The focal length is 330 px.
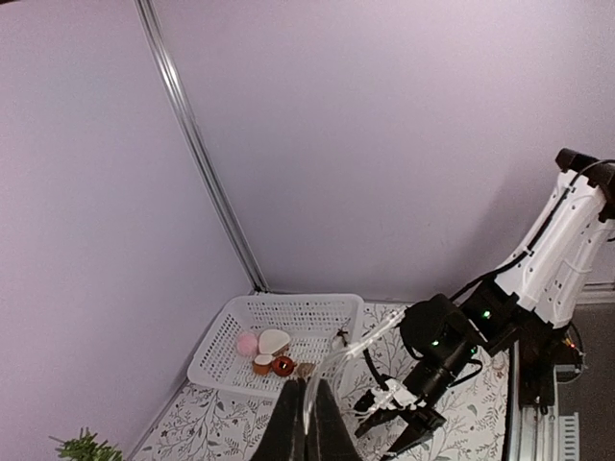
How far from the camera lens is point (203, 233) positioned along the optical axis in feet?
2.772

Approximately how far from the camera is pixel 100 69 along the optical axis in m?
0.556

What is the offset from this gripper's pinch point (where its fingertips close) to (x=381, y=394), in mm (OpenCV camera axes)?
(86, 136, 233)

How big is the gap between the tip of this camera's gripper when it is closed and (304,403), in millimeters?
14

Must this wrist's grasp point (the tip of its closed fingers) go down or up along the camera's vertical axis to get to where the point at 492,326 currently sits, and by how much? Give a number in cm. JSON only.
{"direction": "down", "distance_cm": 7.1}

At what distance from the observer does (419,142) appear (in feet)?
1.961

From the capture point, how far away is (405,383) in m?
0.382

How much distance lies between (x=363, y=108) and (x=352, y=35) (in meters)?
0.146

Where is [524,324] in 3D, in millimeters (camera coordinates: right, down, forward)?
(282, 126, 344)

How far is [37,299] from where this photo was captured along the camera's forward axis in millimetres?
451

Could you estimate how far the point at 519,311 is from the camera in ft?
1.105

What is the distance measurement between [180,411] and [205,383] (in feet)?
0.548

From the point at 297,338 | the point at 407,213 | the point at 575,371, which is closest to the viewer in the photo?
the point at 575,371

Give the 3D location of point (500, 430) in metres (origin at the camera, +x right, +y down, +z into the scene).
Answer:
(0.335, 0.350, 0.416)

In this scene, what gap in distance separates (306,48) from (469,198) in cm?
44.6

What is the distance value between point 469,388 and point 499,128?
488 mm

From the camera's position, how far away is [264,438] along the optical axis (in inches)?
2.47

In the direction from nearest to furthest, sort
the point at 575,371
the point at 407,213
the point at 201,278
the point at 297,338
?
the point at 575,371
the point at 407,213
the point at 297,338
the point at 201,278

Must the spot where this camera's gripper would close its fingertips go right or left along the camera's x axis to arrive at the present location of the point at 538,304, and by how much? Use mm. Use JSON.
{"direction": "right", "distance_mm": 375}

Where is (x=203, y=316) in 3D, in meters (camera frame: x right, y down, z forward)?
(-0.272, 0.242, 0.830)

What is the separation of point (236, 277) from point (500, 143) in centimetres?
78.0

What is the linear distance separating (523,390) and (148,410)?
807 millimetres

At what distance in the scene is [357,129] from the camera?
2.084ft

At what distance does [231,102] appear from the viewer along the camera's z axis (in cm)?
71.3

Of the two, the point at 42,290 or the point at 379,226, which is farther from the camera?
the point at 379,226

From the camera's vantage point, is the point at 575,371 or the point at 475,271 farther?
the point at 475,271

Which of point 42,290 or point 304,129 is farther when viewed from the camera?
point 304,129
